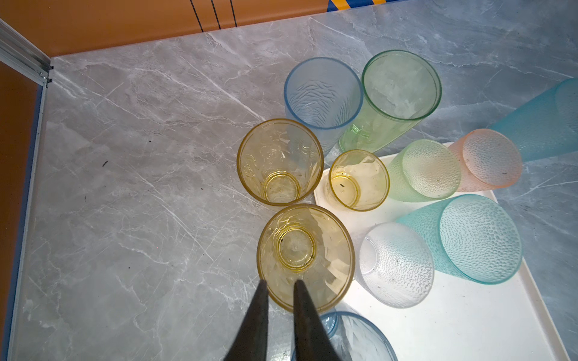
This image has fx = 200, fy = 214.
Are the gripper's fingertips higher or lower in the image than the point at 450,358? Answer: higher
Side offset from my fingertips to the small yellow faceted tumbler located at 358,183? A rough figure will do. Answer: right: 0.12 metres
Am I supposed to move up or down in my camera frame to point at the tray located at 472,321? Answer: down
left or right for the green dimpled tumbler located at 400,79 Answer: right
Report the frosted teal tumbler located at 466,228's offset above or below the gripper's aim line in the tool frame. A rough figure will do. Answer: down: 0.04 metres
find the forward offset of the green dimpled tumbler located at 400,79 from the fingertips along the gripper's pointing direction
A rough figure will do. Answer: 0.20 metres
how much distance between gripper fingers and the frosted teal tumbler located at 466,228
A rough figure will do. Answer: 0.21 metres
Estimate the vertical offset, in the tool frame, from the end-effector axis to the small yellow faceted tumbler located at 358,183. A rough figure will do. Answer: down: 0.06 metres
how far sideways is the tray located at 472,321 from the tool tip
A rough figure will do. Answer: right: 0.26 metres
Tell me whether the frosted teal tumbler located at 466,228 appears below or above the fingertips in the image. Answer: above
